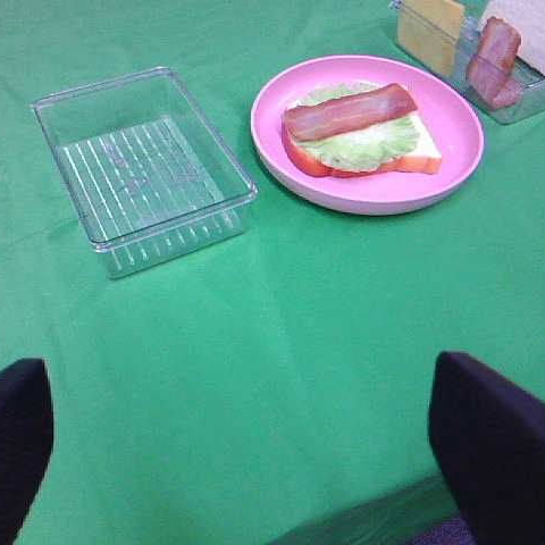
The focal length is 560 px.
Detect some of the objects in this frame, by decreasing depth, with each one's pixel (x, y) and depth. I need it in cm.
yellow cheese slice: [429, 30], 59.7 cm
bacon slice: [489, 70], 54.7 cm
pink plate: [457, 130], 53.4 cm
bacon slice: [332, 117], 52.1 cm
clear plastic container: [150, 181], 50.6 cm
green lettuce leaf: [367, 149], 50.2 cm
bread slice: [426, 158], 50.2 cm

